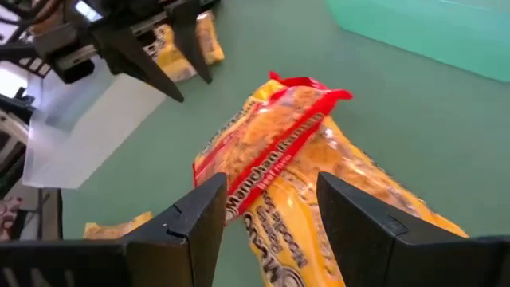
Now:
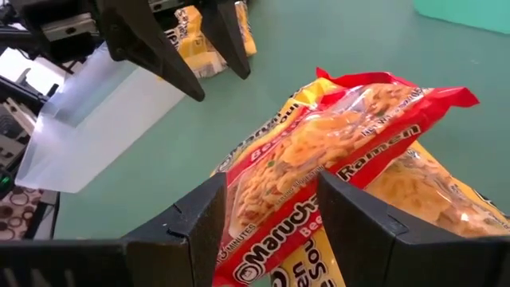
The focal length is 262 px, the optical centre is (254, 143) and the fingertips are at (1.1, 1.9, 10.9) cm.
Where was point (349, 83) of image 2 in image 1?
[289, 84]
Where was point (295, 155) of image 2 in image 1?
[251, 137]
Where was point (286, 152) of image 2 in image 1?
[246, 136]
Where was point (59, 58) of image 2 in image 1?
[71, 81]
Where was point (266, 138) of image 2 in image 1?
[234, 127]
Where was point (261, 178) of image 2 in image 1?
[231, 154]
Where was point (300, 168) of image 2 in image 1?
[254, 145]
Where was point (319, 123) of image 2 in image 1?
[266, 115]
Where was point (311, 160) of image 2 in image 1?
[260, 139]
